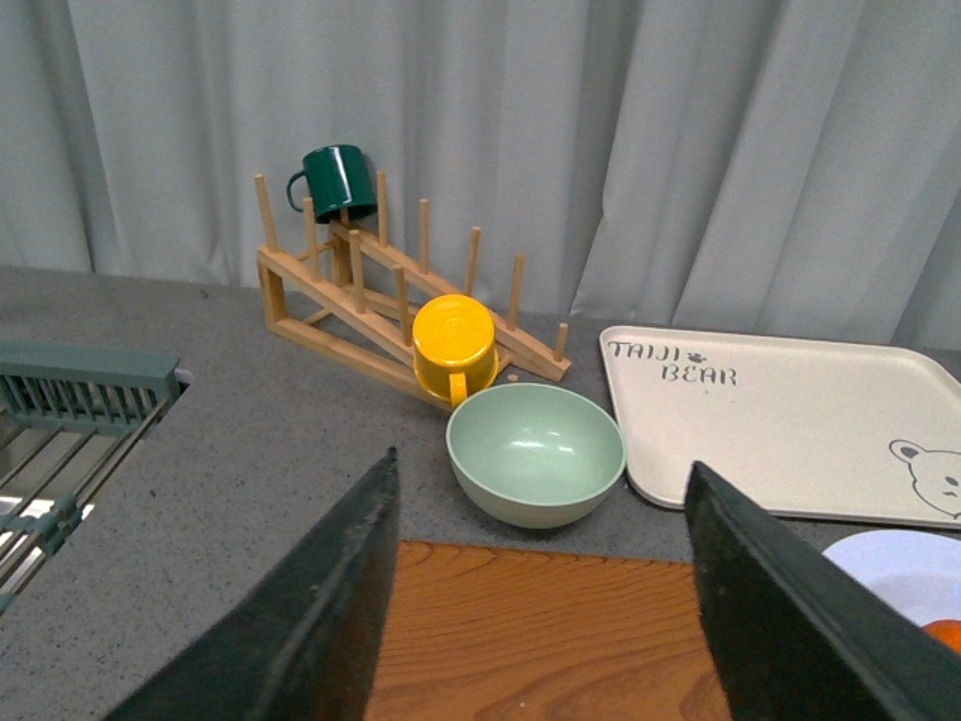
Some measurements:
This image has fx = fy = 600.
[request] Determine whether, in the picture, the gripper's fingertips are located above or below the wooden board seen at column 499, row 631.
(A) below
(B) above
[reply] B
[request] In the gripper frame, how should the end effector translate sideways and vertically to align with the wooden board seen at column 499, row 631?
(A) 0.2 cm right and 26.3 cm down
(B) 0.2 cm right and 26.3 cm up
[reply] A
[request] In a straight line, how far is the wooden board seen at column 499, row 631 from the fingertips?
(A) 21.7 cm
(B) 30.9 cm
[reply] B
